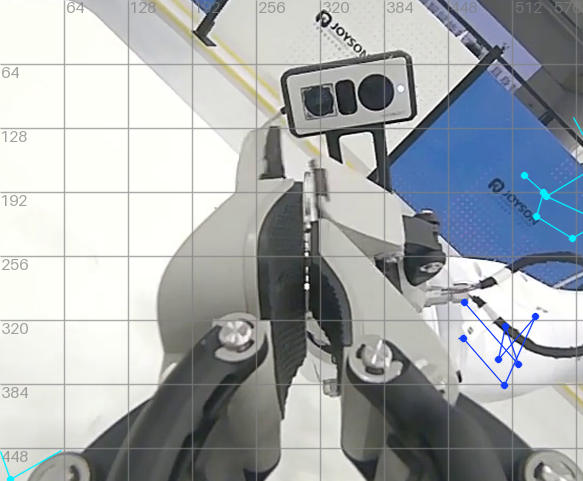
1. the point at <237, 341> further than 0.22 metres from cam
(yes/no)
No
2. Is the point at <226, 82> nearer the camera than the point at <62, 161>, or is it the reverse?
point at <62, 161>
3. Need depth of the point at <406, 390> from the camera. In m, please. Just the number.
0.09
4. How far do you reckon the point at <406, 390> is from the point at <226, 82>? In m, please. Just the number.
3.06
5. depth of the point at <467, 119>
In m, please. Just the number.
2.95
